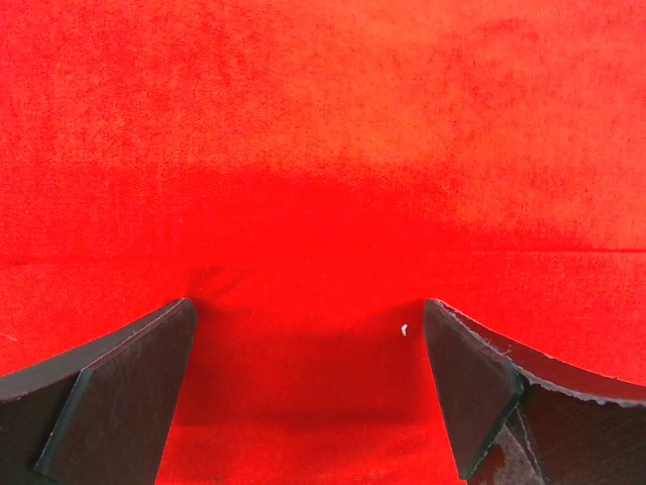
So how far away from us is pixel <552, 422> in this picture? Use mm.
about 66 mm
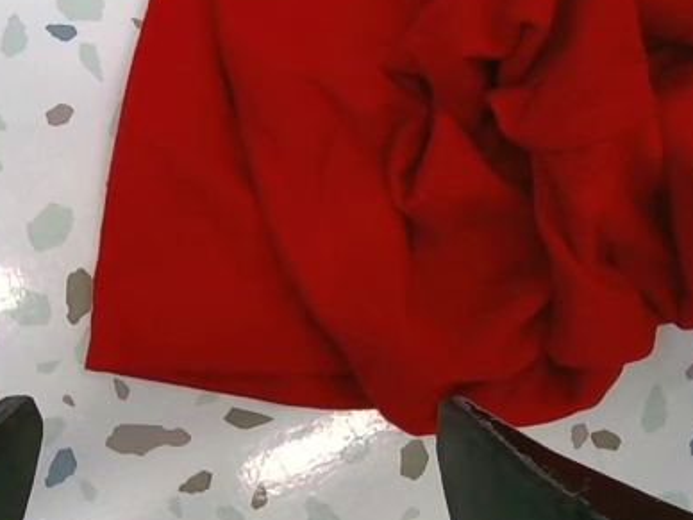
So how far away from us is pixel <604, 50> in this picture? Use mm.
about 211 mm
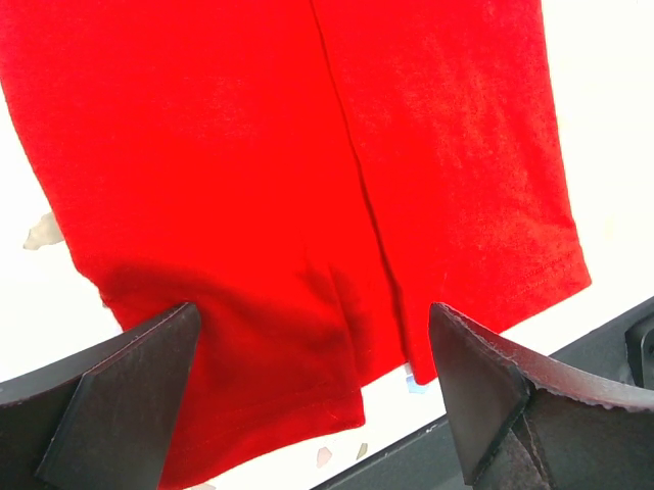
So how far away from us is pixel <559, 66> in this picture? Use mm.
about 216 mm
